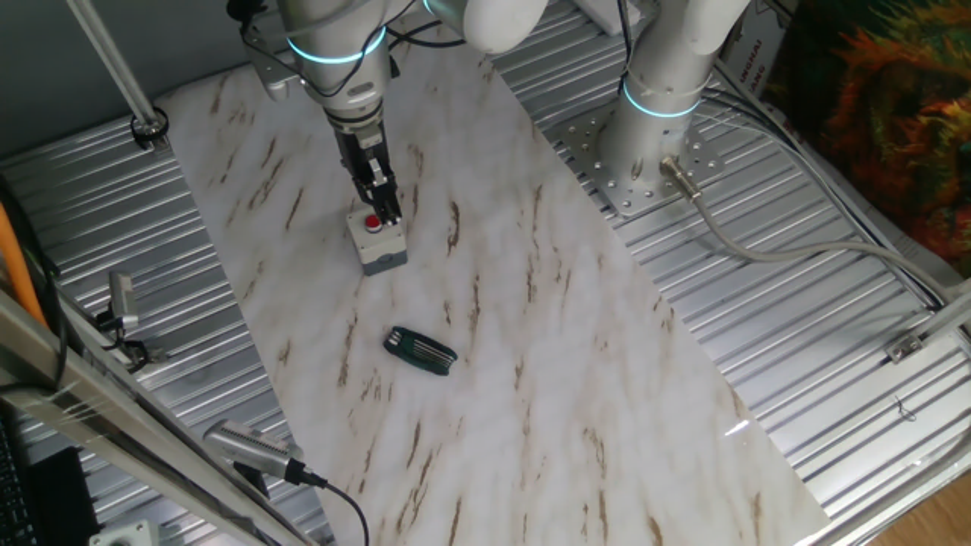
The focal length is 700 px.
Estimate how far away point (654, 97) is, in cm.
106.5
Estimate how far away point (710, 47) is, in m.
0.98
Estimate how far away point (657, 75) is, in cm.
102.8
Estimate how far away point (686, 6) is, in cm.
90.3
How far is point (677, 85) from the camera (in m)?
1.03
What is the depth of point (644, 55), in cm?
102.6
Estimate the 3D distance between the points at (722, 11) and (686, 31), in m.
0.05
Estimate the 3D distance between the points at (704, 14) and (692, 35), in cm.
4.4
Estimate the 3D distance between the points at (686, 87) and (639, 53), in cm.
8.6
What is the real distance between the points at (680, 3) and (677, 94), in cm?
16.8
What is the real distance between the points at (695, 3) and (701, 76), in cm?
16.2
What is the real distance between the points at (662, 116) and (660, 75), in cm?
8.3
